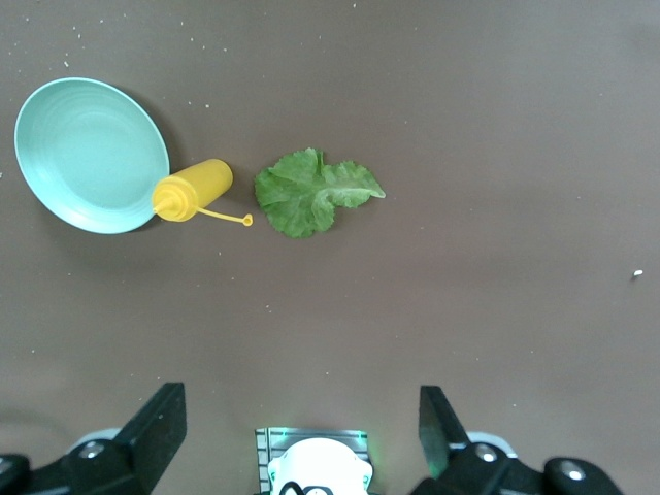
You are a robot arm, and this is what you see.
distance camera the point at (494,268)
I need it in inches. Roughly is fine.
Maybe 23 in.
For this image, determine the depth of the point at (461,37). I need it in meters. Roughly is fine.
I'd say 0.47 m.
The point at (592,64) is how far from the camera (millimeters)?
475 mm or so.
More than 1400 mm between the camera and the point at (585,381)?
no
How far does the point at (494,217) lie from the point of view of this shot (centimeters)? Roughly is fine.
Roughly 55 cm from the viewpoint.
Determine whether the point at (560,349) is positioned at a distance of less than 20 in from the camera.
no
